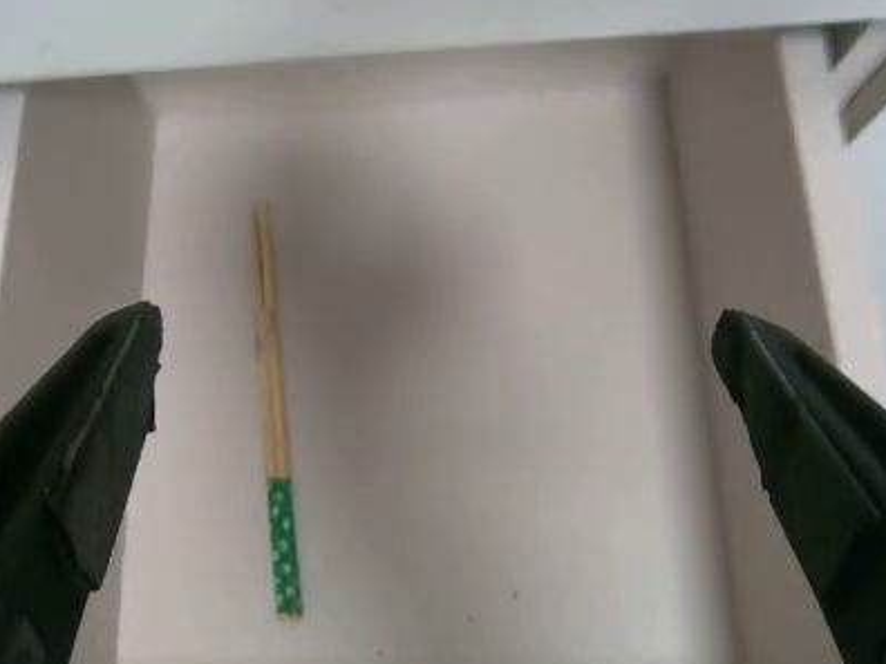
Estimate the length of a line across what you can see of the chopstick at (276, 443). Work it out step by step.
Real span ≈ 23.5 cm
Opposite edges: (259, 204), (289, 619)
Span in pixels = √((289 − 259)² + (619 − 204)²) = 416 px
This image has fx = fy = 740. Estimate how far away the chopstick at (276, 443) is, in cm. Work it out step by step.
Distance from the camera = focal length × real span ÷ span in pixels = 740 × 23.5 ÷ 416 = 41.8 cm
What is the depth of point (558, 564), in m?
0.379
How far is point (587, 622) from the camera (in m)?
0.371
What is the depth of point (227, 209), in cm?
43.9
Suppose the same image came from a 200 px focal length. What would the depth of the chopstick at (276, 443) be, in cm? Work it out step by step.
Distance from the camera = focal length × real span ÷ span in pixels = 200 × 23.5 ÷ 416 = 11.3 cm
